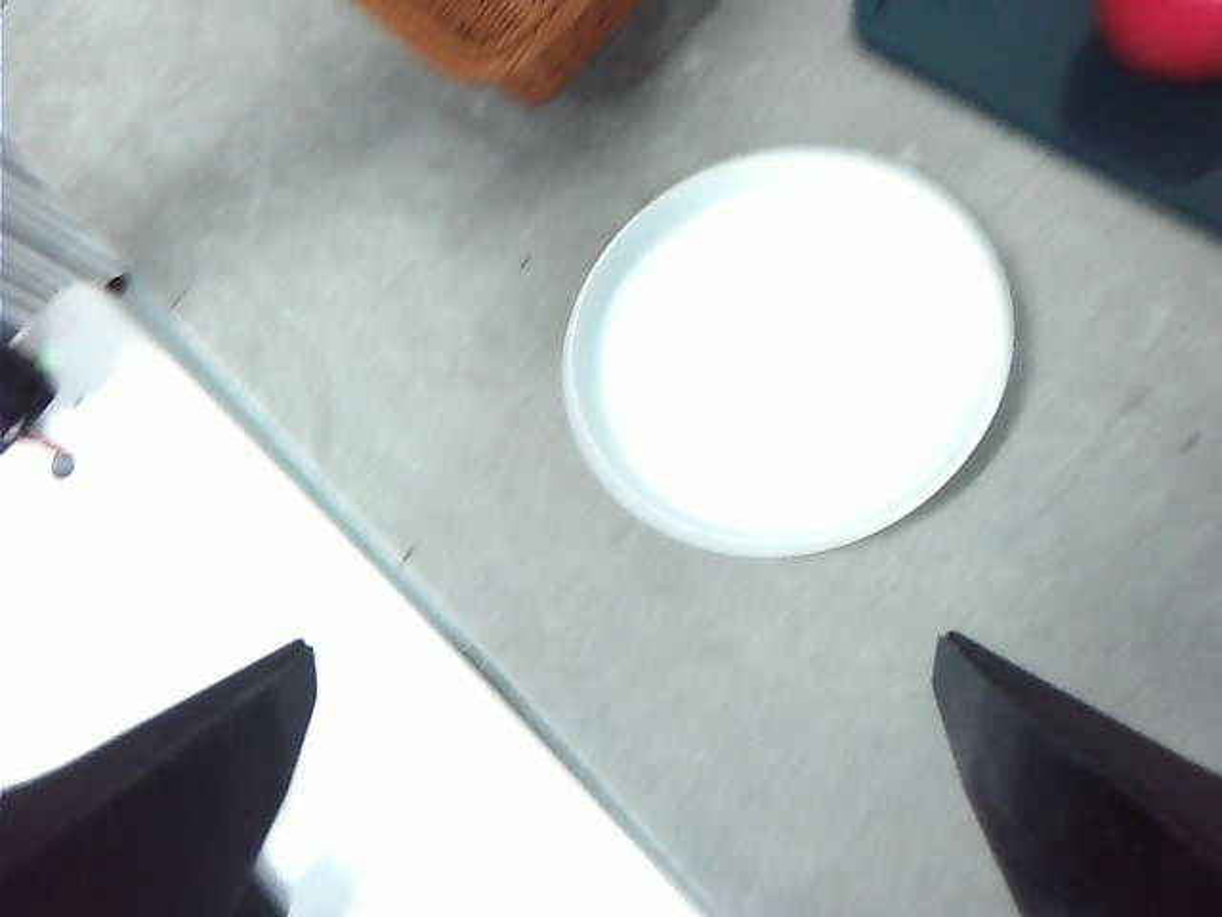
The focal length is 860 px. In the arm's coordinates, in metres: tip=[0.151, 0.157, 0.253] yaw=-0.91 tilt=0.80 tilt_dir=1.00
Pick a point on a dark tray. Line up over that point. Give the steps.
Dark tray: at (1024, 58)
Where the gripper would land: (819, 746)
Offset right in the image ≈ 0.113 m
Offset up in the image ≈ 0.288 m
Image right, in the arm's axes = (cos(yaw), sin(yaw)) = (cos(-0.91), sin(-0.91)) = (0.614, -0.790)
Image up, in the arm's axes = (-sin(yaw), cos(yaw)) = (0.790, 0.614)
Move = offset right * image right + offset up * image up = 0.113 * (0.614, -0.790) + 0.288 * (0.790, 0.614) = (0.297, 0.088) m
Target = tip + move = (0.151, 0.157) + (0.297, 0.088) = (0.448, 0.245) m
Length of the move = sqrt(0.297^2 + 0.088^2) = 0.310 m
Lined up before moving (within 0.02 m)? 0.310 >= 0.02, so no
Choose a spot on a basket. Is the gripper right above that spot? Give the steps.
Basket: at (524, 46)
Where the gripper would land: (819, 746)
Offset right in the image ≈ -0.100 m
Offset up in the image ≈ 0.297 m
Image right, in the arm's axes = (cos(yaw), sin(yaw)) = (cos(-0.91), sin(-0.91)) = (0.614, -0.790)
Image up, in the arm's axes = (-sin(yaw), cos(yaw)) = (0.790, 0.614)
Move = offset right * image right + offset up * image up = -0.100 * (0.614, -0.790) + 0.297 * (0.790, 0.614) = (0.173, 0.261) m
Target = tip + move = (0.151, 0.157) + (0.173, 0.261) = (0.324, 0.418) m
Length of the move = sqrt(0.173^2 + 0.261^2) = 0.313 m
Lined up (within 0.02 m)? 0.313 >= 0.02, so no
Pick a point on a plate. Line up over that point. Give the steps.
Plate: at (791, 339)
Where the gripper would land: (819, 746)
Offset right in the image ≈ 0.002 m
Offset up in the image ≈ 0.169 m
Image right, in the arm's axes = (cos(yaw), sin(yaw)) = (cos(-0.91), sin(-0.91)) = (0.614, -0.790)
Image up, in the arm's axes = (-sin(yaw), cos(yaw)) = (0.790, 0.614)
Move = offset right * image right + offset up * image up = 0.002 * (0.614, -0.790) + 0.169 * (0.790, 0.614) = (0.135, 0.102) m
Target = tip + move = (0.151, 0.157) + (0.135, 0.102) = (0.286, 0.259) m
Length of the move = sqrt(0.135^2 + 0.102^2) = 0.169 m
Lined up before moving (within 0.02 m)? 0.169 >= 0.02, so no
